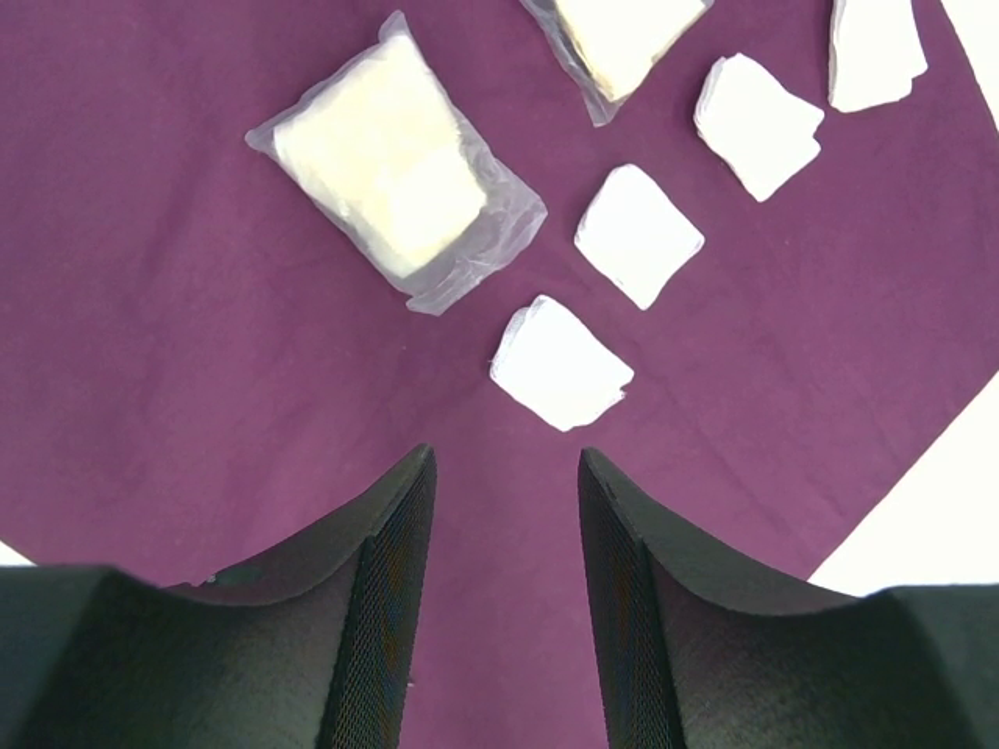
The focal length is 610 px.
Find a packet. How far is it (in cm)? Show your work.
Location: (391, 166)
Endpoints: (325, 80), (487, 275)
Span in pixels = √((487 - 325)² + (275 - 80)²) = 254 px
Actual span ≈ 11.9 cm
Depth = focal length · actual span / span in pixels = 610 · 11.9 / 254 = 28.6 cm
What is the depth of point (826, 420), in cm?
43.3
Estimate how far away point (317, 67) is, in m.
0.290
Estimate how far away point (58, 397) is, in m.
0.286
